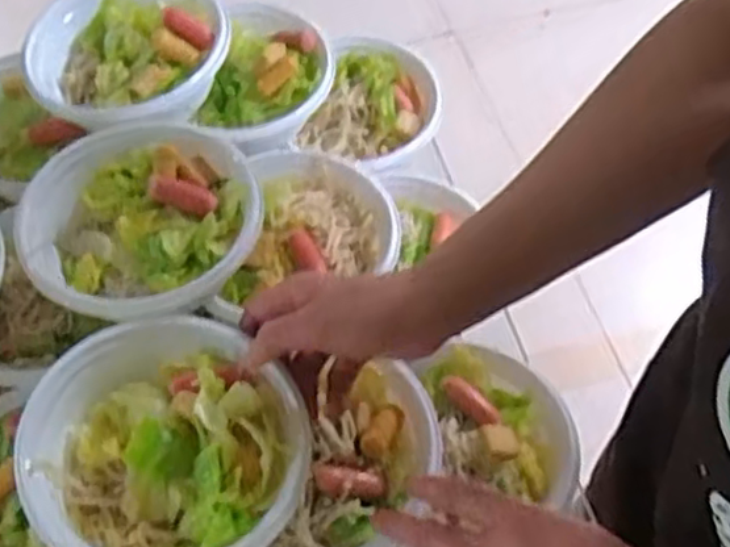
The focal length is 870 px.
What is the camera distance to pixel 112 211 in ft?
2.006

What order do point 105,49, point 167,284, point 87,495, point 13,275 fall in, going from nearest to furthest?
point 87,495 → point 167,284 → point 13,275 → point 105,49

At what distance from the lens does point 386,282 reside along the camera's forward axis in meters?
0.499

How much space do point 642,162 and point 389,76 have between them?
0.425 m

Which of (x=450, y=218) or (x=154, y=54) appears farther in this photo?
(x=450, y=218)

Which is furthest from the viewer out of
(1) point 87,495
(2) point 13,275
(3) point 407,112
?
(3) point 407,112

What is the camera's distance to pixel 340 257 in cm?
66.5

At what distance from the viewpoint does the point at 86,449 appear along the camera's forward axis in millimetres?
521

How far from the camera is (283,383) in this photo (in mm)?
526

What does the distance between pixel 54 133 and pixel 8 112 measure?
0.184 ft

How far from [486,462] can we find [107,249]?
308 millimetres

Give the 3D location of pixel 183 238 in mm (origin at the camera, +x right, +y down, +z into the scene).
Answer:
(-126, -24, 594)

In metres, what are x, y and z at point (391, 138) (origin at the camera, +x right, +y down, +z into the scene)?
(0.023, -0.126, 0.820)

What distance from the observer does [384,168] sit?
78.6 centimetres

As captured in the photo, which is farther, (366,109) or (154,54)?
(366,109)

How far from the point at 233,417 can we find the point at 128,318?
4.01 inches

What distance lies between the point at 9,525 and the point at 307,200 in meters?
0.325

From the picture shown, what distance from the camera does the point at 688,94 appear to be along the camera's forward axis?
0.443 metres

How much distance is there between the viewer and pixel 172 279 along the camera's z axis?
58.0cm

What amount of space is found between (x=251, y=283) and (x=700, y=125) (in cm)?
33.2

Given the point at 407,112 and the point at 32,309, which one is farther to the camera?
the point at 407,112

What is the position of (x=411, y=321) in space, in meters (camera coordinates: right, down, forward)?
(0.025, 0.027, 0.494)

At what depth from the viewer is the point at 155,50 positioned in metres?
0.687
